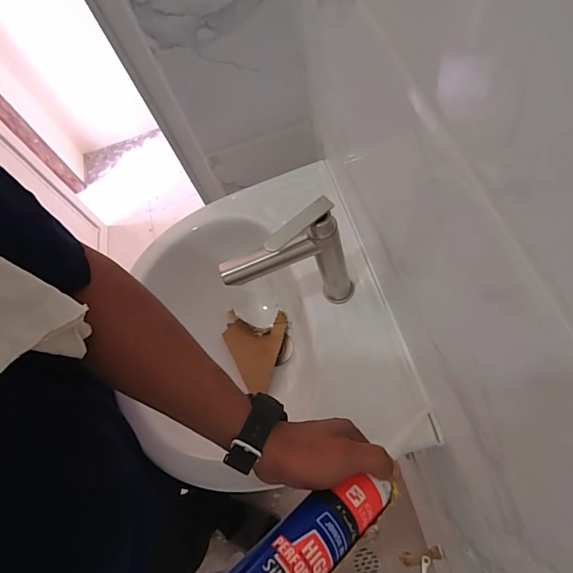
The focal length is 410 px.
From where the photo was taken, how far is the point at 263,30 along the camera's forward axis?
50.5cm

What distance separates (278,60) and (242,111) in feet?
0.316

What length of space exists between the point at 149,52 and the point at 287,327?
1.360 ft

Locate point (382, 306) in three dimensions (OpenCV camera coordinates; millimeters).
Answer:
(117, 24, 500)

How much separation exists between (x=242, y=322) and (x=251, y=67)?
36.3 centimetres

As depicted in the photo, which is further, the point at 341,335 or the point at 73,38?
the point at 73,38

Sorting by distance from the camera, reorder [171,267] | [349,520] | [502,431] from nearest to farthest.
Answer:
[502,431] → [349,520] → [171,267]

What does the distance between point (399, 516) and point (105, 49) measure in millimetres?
1759

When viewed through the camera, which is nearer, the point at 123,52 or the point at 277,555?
the point at 277,555

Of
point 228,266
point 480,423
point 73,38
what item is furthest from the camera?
point 73,38

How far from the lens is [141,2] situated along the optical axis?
1.447ft

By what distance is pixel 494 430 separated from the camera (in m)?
0.266

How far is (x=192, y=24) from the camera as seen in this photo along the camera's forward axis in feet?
1.541

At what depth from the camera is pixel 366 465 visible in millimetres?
328

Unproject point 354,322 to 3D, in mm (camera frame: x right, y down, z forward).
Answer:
(83, 44, 506)

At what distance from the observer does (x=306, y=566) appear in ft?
0.950

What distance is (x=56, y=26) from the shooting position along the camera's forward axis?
140.0 cm

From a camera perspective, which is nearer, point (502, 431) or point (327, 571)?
point (502, 431)

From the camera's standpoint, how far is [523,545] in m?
0.277

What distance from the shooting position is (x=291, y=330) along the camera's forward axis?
0.654 meters

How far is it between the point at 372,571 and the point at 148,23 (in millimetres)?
1226

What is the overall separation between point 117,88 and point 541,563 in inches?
71.31

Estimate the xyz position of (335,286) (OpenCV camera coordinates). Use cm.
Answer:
(5.8, 0.0, 48.6)
